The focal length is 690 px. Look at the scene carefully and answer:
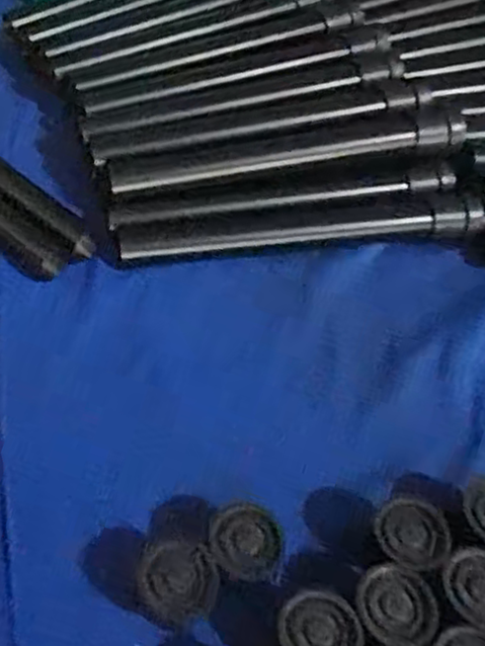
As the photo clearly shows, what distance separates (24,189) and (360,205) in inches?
9.09

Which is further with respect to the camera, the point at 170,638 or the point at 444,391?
the point at 444,391

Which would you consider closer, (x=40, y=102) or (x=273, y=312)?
(x=273, y=312)

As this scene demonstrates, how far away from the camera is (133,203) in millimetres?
449

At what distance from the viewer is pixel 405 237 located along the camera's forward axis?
487 mm

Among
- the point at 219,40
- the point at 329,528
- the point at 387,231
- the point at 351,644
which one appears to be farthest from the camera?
the point at 219,40

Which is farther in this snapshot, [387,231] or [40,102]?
[40,102]

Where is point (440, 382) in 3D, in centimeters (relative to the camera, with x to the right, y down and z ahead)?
(11.7, 3.6, 42.9)

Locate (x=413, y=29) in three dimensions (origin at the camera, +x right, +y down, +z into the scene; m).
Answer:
(0.140, -0.244, 0.588)

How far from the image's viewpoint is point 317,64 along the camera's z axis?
1.741ft

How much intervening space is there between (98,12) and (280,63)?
6.30 inches

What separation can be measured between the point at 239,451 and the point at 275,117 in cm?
24.0

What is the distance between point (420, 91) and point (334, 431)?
0.27m

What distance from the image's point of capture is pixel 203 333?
43.4cm

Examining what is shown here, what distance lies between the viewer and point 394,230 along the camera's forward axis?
0.48 metres

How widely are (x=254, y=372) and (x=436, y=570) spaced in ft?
0.49

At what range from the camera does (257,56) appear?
0.54 metres

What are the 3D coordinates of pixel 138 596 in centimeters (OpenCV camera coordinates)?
(-5.0, 12.9, 32.4)

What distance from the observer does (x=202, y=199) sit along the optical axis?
18.28 inches

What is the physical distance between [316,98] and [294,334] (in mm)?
184

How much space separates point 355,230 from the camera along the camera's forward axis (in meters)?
0.47

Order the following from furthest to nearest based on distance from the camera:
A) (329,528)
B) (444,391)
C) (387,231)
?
(387,231) > (444,391) > (329,528)

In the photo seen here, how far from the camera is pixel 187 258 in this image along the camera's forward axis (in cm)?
45.8
